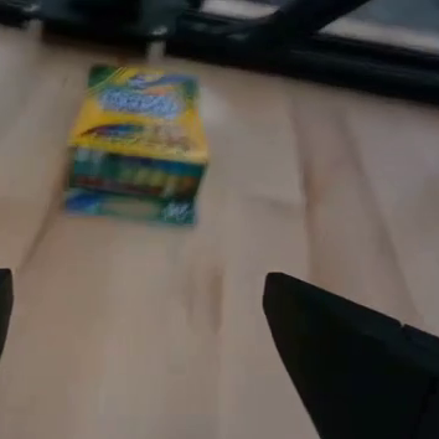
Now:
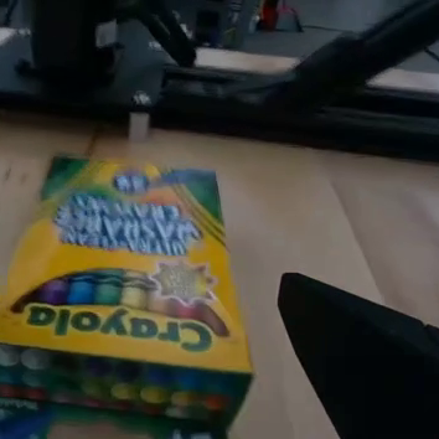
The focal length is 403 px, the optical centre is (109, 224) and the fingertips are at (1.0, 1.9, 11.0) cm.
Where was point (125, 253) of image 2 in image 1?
[141, 116]
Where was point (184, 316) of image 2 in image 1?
[173, 142]
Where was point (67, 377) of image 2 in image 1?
[113, 169]
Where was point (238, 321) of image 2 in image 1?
[204, 143]
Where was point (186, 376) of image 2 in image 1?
[174, 167]
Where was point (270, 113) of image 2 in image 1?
[251, 49]
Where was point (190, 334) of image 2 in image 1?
[177, 148]
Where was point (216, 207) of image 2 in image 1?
[194, 95]
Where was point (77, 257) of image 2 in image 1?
[113, 116]
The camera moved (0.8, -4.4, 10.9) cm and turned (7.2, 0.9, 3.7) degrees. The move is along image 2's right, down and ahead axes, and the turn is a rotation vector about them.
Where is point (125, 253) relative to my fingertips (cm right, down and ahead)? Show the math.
Match in image 1: (141, 116)
Lens distortion: small
Without the rotation = (141, 116) rotated by (-7.2, -0.9, -3.7) degrees = (129, 167)
Parallax in y = 167 - 253 = -86 px
Pixels from centre = 167 - 224 = -57 px
Depth = (focal length * move down - pixels from centre * move ahead) / parallax = (403 * (-4.4) - (-57) * 10.9) / (-86) = (-1773.2 - (-621.3)) / (-86) = -1151.9 / (-86) = 13.4 cm
Right of the camera = (x - centre x) * depth / focal length = (125 - 109) * 13.4 / 403 = 0.5 cm
Down from the camera = (y - centre y) * depth / focal length = (253 - 224) * 13.4 / 403 = 1.0 cm
From the fingertips = (right, down, depth) - fingertips = (0.5, 1.0, 13.4) - (1.0, 1.9, 11.0) = (-0.5, -0.9, 2.4) cm
Between the fingers? no
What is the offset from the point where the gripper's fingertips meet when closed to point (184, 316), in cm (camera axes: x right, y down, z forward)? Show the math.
Match in image 1: (173, 142)
Lens distortion: small
Without the rotation = (173, 142) rotated by (-7.2, -0.9, -3.7) degrees = (162, 190)
Parallax in y = 190 - 316 = -126 px
Pixels from centre = 190 - 224 = -34 px
Depth = (focal length * move down - pixels from centre * move ahead) / parallax = (403 * (-4.4) - (-34) * 10.9) / (-126) = (-1773.2 - (-370.6)) / (-126) = -1402.6 / (-126) = 11.1 cm
Right of the camera = (x - centre x) * depth / focal length = (184 - 109) * 11.1 / 403 = 2.1 cm
Down from the camera = (y - centre y) * depth / focal length = (316 - 224) * 11.1 / 403 = 2.5 cm
From the fingertips = (right, down, depth) - fingertips = (2.1, 2.5, 11.1) - (1.0, 1.9, 11.0) = (1.1, 0.6, 0.1) cm
Between the fingers? yes
